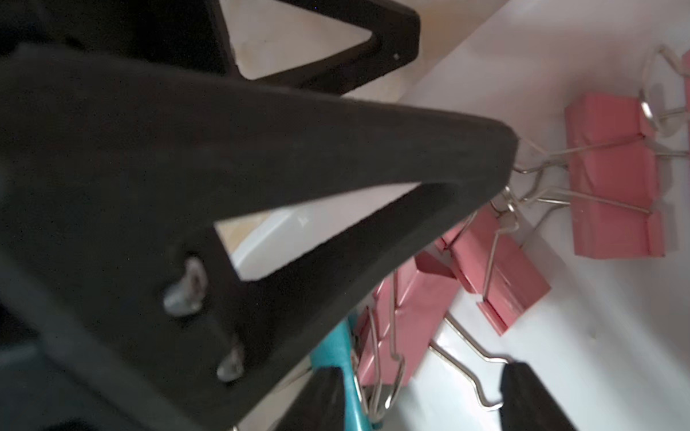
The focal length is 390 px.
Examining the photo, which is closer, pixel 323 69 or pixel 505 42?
pixel 505 42

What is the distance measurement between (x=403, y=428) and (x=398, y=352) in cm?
4.0

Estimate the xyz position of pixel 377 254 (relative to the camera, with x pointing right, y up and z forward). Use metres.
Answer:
(0.007, -0.007, 0.080)

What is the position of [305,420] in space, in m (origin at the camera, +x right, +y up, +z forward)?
(-0.007, -0.038, 0.084)

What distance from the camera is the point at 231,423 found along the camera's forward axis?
0.263ft

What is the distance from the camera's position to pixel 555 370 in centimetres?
13.6

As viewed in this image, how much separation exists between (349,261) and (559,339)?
0.101m

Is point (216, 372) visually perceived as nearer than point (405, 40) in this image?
Yes

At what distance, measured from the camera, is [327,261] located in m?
0.084

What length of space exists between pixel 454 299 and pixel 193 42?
0.421ft

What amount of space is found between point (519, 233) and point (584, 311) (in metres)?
0.035

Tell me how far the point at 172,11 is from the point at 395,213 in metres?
0.078

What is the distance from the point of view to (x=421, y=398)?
17.0 centimetres

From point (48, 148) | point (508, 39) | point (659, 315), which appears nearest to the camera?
point (48, 148)

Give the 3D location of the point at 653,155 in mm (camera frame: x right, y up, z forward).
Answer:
(104, 19, 112)

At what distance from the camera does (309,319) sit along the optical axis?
7.9 centimetres

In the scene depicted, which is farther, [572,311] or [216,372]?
[572,311]

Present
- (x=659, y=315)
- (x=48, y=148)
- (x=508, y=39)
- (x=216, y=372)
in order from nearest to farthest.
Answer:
1. (x=48, y=148)
2. (x=216, y=372)
3. (x=508, y=39)
4. (x=659, y=315)

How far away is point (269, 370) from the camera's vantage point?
79mm

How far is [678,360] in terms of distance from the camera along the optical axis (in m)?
0.112

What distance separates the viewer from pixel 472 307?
15.7 centimetres

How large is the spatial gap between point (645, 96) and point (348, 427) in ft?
0.525

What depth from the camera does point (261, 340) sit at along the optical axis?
3.14 inches
